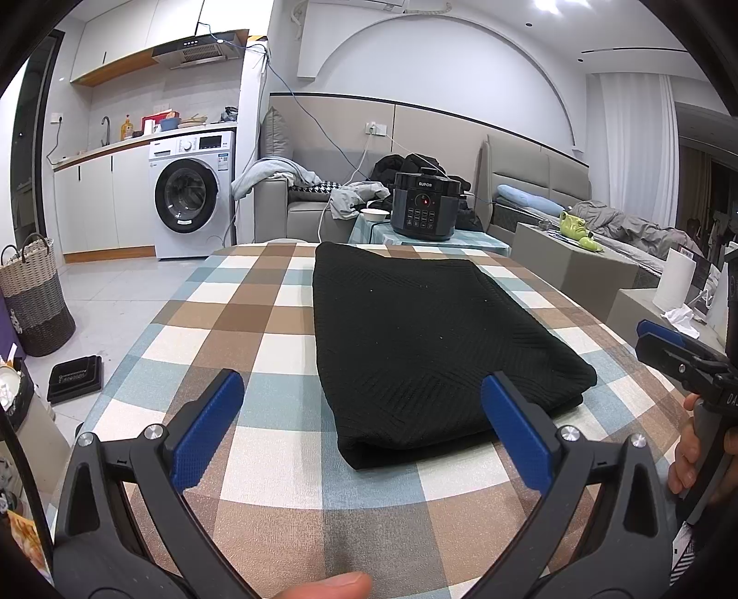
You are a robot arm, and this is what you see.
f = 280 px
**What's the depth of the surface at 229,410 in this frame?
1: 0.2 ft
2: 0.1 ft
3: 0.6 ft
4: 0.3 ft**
4

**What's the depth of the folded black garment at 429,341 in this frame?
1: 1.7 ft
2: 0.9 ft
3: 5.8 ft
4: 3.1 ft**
2

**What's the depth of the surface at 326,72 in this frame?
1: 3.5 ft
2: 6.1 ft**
2

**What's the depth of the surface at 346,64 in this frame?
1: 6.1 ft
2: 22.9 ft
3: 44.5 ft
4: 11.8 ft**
1

